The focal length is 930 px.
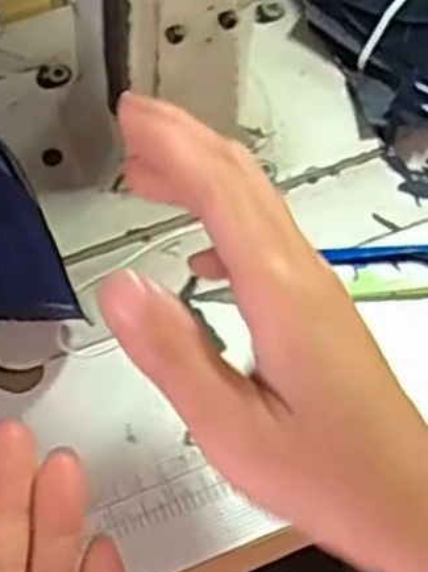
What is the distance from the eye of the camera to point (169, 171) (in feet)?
0.887

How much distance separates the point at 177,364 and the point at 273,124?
0.707 ft

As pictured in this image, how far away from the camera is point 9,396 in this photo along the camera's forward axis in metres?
0.387

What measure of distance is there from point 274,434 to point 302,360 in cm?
2.1

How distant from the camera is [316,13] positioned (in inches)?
17.80

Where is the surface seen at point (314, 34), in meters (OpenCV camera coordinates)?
(0.049, -0.123, 0.462)

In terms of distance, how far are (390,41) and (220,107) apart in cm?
10.0

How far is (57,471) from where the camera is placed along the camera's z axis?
0.842ft

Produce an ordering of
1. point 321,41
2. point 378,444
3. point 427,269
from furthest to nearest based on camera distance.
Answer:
point 321,41 → point 427,269 → point 378,444

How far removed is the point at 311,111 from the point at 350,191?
0.044 m

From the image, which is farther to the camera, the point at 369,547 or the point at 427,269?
the point at 427,269

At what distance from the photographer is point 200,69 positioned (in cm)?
36.8

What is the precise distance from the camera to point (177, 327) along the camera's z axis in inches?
10.06

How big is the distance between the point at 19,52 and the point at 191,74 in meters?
0.128

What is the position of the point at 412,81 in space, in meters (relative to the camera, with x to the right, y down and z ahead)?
(0.092, -0.095, 0.434)

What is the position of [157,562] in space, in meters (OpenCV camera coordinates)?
(-0.022, 0.108, 0.357)

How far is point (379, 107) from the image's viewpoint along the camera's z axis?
1.421 feet

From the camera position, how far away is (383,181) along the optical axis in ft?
1.457

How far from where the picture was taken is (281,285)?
9.96 inches

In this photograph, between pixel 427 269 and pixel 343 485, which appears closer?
pixel 343 485

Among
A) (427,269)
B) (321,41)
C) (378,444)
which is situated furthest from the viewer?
(321,41)

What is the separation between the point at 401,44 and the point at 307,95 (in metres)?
0.049

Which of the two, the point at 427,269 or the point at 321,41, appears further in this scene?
the point at 321,41
